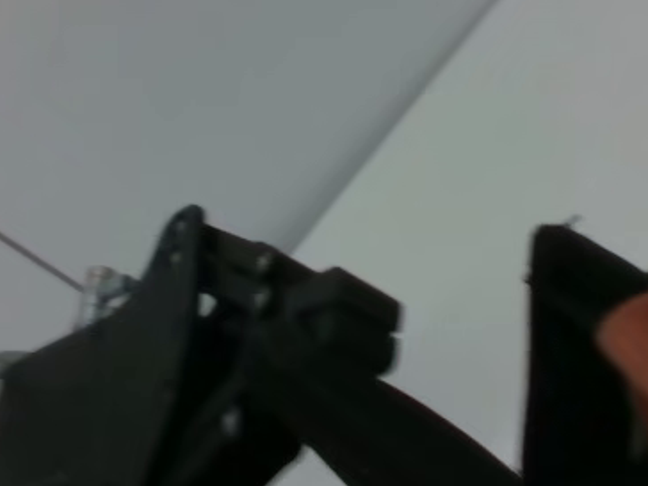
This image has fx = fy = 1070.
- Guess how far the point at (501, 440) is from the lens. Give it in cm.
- The camera is 50.1 centimeters from the point at (501, 440).
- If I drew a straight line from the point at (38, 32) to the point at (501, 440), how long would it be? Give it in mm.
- It comes to 344 millimeters.
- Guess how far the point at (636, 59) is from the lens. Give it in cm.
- About 59.0 centimeters.
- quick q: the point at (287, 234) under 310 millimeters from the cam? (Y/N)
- N
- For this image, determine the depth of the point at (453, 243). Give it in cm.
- The depth is 61.0 centimeters.
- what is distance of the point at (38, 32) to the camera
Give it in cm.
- Close to 61.6 centimeters.
